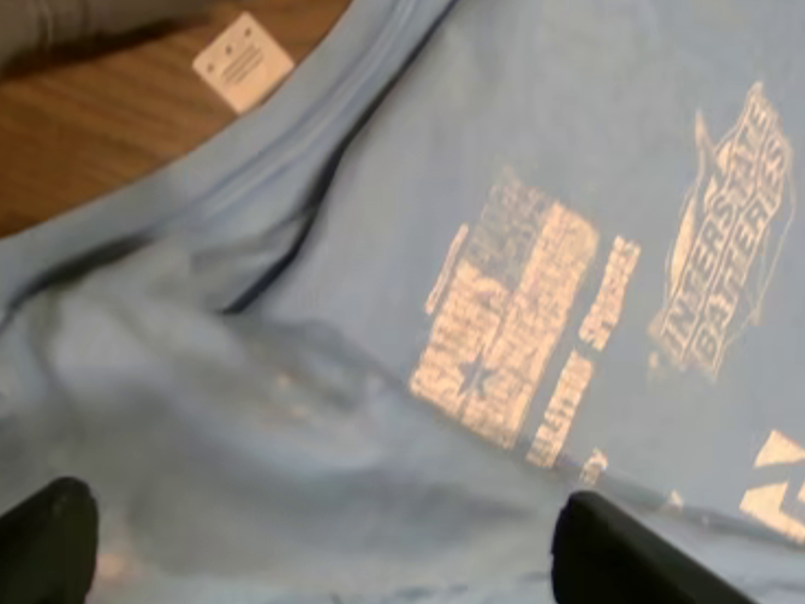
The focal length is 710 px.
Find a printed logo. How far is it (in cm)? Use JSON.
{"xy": [738, 202], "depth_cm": 29.2}
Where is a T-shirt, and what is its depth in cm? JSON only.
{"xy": [642, 257], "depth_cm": 27.7}
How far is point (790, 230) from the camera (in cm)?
30.1
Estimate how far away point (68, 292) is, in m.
0.21
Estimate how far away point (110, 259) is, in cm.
21.8
